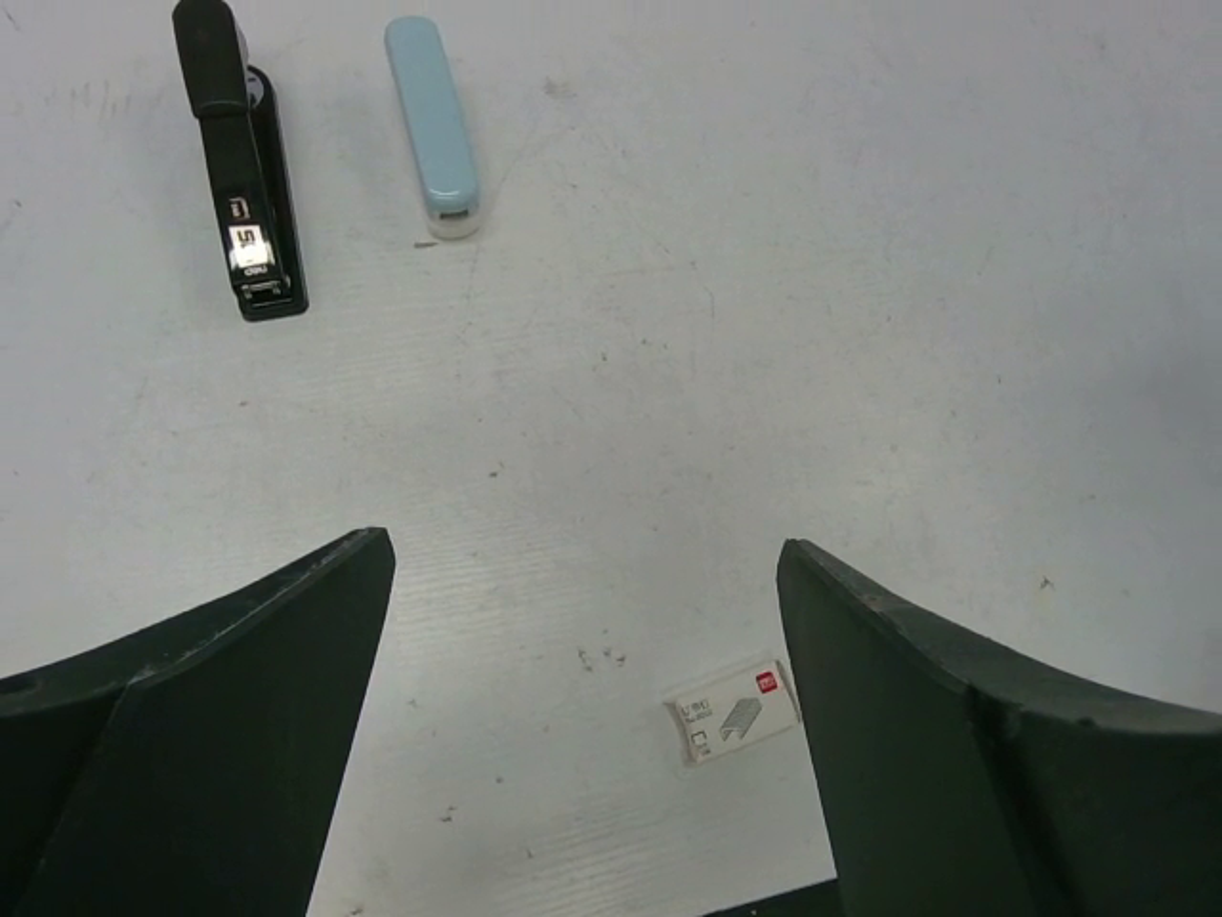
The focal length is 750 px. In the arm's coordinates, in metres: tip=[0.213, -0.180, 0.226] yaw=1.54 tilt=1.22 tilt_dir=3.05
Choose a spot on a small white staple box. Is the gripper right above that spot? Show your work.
Small white staple box: pixel (732, 711)
Going straight down, the gripper lands at: (527, 648)
Error right in the image ≈ 0.093 m
Error up in the image ≈ -0.027 m
Image right, in the arm's axes = (cos(yaw), sin(yaw)) = (cos(1.54), sin(1.54)) = (0.031, 1.000)
Image up, in the arm's axes = (-sin(yaw), cos(yaw)) = (-1.000, 0.031)
Move = error right * image right + error up * image up = 0.093 * (0.031, 1.000) + (-0.027) * (-1.000, 0.031) = (0.030, 0.092) m
Goal = tip + move = (0.213, -0.180) + (0.030, 0.092) = (0.243, -0.088) m
Length of the move = sqrt(0.030^2 + 0.092^2) = 0.097 m
Lined up (within 0.02 m)? 0.097 >= 0.02, so no
